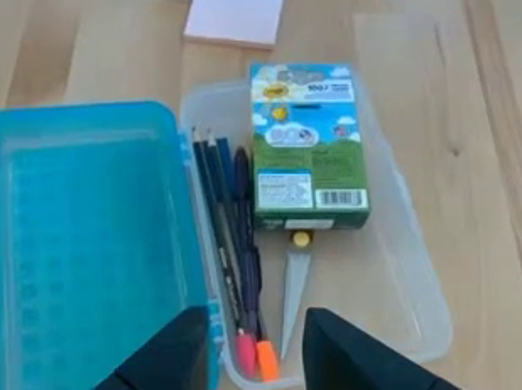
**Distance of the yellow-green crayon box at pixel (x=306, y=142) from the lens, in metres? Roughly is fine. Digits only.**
0.36

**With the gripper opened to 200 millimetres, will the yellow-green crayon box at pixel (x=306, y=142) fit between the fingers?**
Yes.

